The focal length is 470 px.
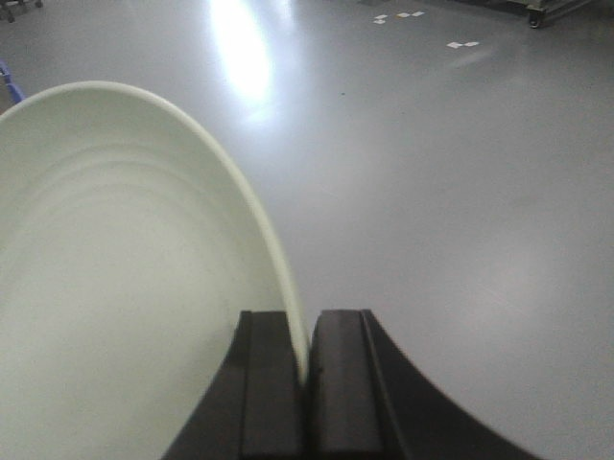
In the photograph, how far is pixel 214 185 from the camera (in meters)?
0.152

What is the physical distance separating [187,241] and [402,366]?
0.313 feet

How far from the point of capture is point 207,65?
2661 mm

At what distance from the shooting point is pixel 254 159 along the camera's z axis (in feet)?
6.345

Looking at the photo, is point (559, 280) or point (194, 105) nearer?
point (559, 280)

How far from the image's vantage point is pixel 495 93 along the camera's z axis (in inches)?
76.93

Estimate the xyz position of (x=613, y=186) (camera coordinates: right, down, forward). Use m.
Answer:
(0.943, -0.088, 1.472)

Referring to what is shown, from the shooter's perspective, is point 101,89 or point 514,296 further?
point 514,296

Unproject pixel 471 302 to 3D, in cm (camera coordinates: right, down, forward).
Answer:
(44.0, 23.4, 127.3)

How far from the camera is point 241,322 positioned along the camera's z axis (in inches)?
4.61

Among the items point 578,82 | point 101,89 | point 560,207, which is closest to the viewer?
point 101,89

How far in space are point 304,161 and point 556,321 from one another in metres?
1.038

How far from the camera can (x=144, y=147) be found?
0.170 metres

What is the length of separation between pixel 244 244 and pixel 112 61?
126.56 inches

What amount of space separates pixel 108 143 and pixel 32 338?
83mm

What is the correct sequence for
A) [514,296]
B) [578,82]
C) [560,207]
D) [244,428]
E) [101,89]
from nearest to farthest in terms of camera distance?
[244,428] < [101,89] < [514,296] < [560,207] < [578,82]

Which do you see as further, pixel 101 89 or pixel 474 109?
pixel 474 109

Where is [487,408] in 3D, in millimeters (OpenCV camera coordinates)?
(406, 435, 1073)

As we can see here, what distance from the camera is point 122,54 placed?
3043 millimetres

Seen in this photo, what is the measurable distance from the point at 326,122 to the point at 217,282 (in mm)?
1934

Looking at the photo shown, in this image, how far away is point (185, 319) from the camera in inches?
6.27

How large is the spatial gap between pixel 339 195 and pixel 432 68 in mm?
918

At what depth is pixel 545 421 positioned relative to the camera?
1031mm
